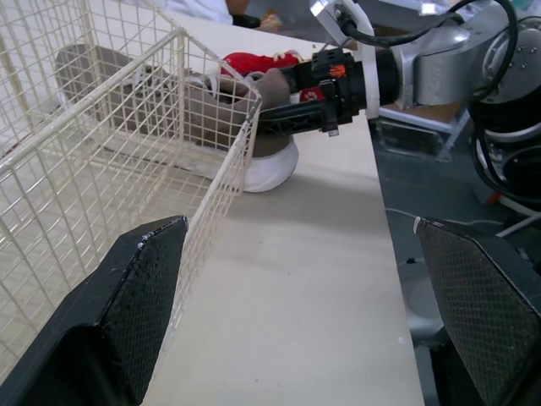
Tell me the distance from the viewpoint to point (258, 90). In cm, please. Around 27 cm.
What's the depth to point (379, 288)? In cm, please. Around 28 cm.
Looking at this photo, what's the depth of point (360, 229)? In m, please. Around 0.32 m.
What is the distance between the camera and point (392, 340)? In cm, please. Around 25 cm.
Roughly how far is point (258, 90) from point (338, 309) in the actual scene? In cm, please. Around 19 cm.
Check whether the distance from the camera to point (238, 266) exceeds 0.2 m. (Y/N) Y.
